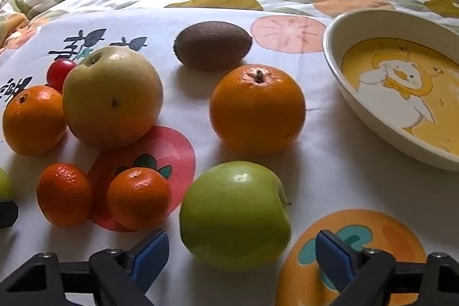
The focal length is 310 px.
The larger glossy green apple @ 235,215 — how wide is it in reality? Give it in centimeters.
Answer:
Something like 4.6 centimeters.
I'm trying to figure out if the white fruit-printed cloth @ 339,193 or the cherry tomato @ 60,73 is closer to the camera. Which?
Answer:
The closer one is the white fruit-printed cloth.
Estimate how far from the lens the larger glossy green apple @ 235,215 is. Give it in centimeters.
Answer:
Maybe 11.9 centimeters.
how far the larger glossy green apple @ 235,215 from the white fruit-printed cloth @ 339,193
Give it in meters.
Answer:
That's roughly 0.095 meters.
